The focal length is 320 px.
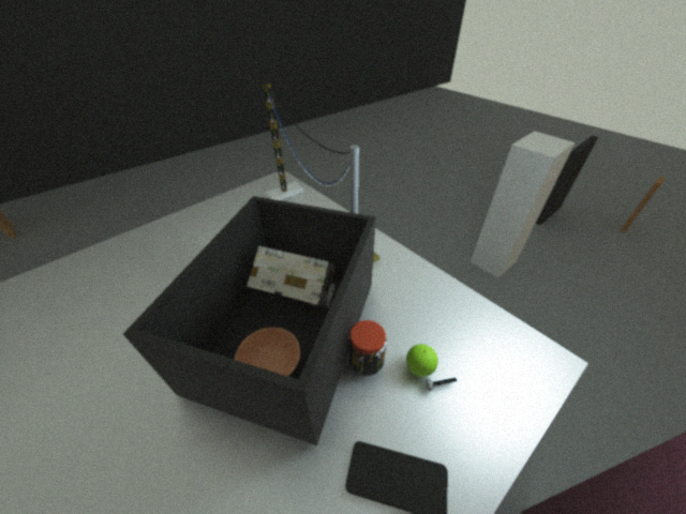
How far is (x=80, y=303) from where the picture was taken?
0.814 meters

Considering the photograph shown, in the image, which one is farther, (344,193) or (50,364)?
(344,193)

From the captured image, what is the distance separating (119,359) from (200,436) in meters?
0.277

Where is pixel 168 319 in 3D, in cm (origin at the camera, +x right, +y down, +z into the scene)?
(-30.3, 10.9, 55.5)

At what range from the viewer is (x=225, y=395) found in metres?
0.535

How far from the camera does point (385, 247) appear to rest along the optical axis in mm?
946

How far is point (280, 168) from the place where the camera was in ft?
3.581

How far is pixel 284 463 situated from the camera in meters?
0.549

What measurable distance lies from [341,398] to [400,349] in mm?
167

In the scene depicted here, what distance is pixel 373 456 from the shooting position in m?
0.546

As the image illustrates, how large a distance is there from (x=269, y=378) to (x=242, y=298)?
1.267 feet

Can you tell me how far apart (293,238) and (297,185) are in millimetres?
445

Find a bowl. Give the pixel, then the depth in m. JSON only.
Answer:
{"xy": [270, 350], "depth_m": 0.698}

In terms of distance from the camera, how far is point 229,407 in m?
0.575

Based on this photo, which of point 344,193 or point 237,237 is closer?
point 237,237

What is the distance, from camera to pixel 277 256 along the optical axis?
71.1 centimetres

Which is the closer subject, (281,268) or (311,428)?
(311,428)

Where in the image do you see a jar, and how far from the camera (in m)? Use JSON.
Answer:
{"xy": [367, 347], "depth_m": 0.596}

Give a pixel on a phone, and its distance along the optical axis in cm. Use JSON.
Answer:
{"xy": [398, 480], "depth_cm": 52.1}

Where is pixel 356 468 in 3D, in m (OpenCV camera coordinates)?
(0.022, 0.354, 0.534)

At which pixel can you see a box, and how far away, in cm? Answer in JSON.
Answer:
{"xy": [292, 275], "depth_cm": 69.5}
